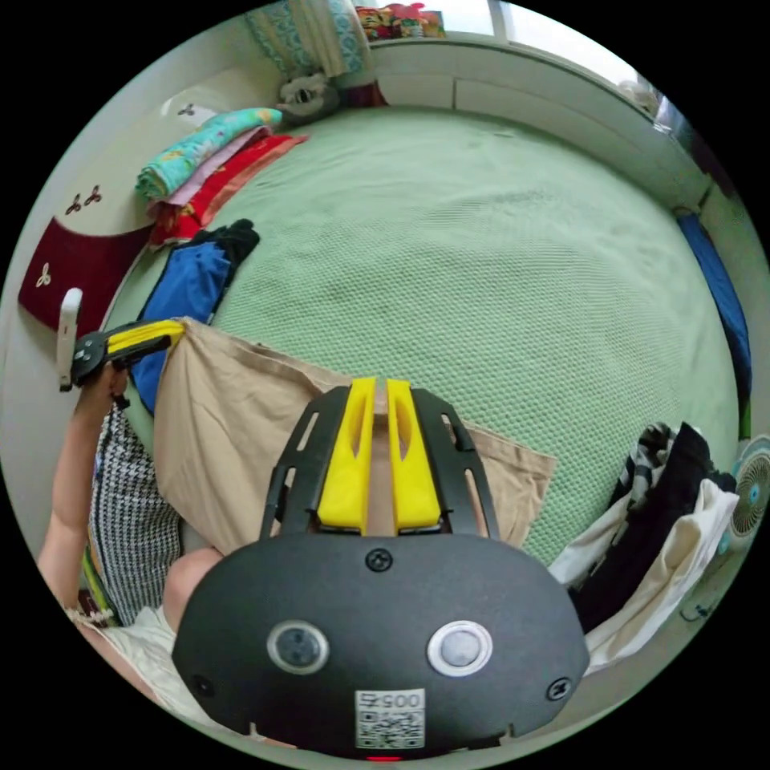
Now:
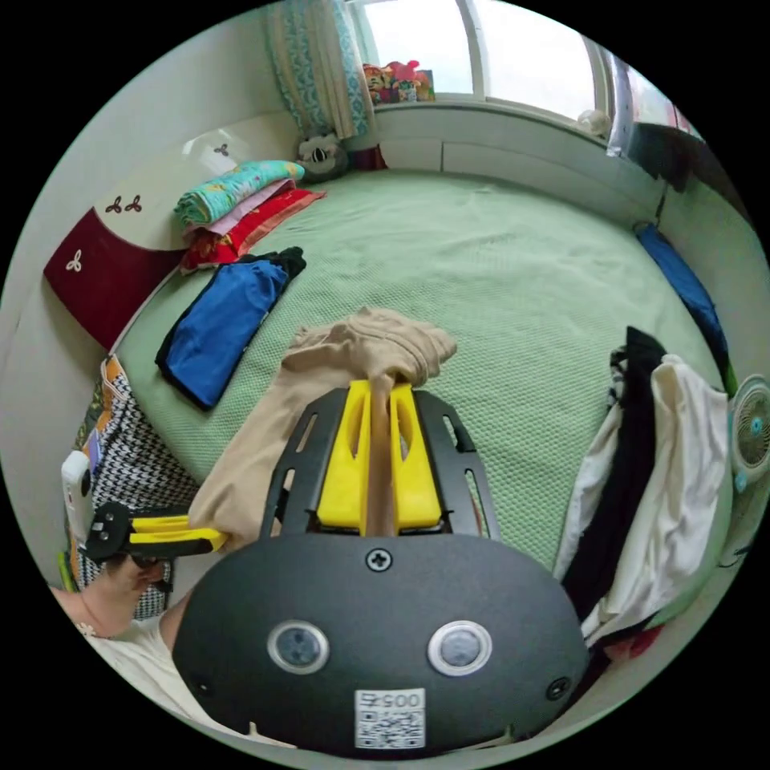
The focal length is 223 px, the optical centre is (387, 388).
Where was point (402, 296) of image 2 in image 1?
[370, 288]
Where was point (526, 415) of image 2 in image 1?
[512, 498]
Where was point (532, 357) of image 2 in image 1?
[545, 408]
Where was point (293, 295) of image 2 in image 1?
[241, 286]
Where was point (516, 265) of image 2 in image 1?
[544, 241]
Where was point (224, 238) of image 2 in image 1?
[186, 208]
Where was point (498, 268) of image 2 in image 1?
[518, 245]
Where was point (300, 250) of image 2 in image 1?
[250, 224]
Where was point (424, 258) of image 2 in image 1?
[412, 224]
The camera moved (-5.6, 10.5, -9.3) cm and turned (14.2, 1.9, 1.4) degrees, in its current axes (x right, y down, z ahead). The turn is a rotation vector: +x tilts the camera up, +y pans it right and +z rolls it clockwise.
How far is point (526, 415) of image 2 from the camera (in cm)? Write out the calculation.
Match in image 1: (512, 498)
Lens distortion: too large to triangulate
Depth: about 23.9 cm
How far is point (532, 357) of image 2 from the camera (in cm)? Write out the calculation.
Match in image 1: (545, 408)
Lens distortion: too large to triangulate
Depth: about 27.4 cm
